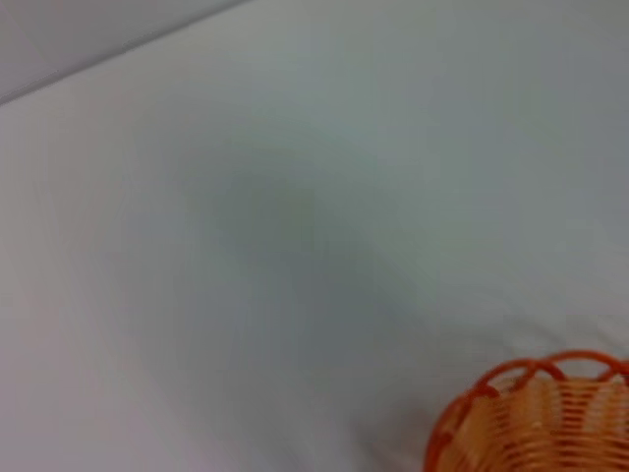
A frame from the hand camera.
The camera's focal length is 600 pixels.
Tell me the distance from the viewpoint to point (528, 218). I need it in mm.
About 311 millimeters.
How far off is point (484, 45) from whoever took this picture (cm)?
About 38.4 centimeters.
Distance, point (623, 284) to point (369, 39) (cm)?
About 19.9 centimeters.
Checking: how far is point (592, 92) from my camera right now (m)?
About 0.376 meters.
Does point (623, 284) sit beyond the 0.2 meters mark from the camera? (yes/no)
Yes.
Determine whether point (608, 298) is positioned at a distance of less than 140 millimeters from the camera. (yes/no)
No.
